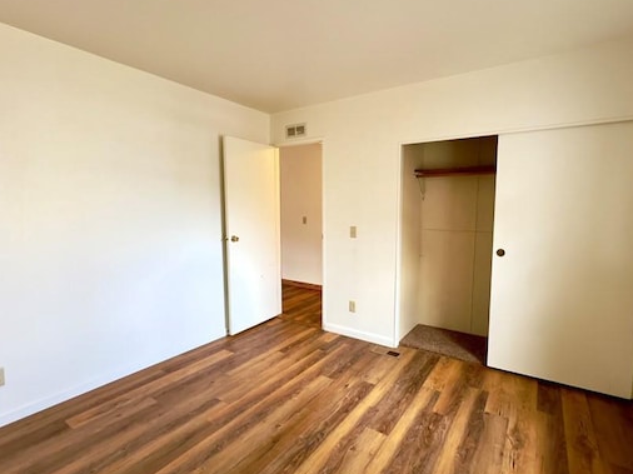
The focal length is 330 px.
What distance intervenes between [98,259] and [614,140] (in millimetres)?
3565

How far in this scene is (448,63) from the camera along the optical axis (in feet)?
7.65

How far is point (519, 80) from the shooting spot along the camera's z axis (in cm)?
226

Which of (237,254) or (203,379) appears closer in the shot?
(203,379)

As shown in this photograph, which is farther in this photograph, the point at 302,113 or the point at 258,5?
the point at 302,113

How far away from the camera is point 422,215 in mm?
3474

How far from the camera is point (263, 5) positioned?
5.74 ft

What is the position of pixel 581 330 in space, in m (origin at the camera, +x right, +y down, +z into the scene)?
(1.86, 0.66, 2.17)

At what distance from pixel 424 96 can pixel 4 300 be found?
3194 millimetres

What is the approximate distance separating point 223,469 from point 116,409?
99 cm

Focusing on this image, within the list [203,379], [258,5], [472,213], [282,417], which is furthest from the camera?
[472,213]

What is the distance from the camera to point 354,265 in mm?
3228

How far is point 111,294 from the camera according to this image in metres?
2.54

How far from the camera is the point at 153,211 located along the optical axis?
2.76 meters

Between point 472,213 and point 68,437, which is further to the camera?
point 472,213

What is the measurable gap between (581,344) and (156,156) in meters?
3.48

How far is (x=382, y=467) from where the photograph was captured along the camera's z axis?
164cm

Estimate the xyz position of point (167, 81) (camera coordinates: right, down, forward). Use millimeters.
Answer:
(-1205, -1265, 2807)

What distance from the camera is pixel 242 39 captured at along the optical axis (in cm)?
211

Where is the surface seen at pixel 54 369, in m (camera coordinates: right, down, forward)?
(-1.70, 0.87, 2.28)

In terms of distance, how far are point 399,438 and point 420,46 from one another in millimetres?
2411

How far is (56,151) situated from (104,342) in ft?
4.40

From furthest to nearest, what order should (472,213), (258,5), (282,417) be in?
(472,213) > (282,417) > (258,5)
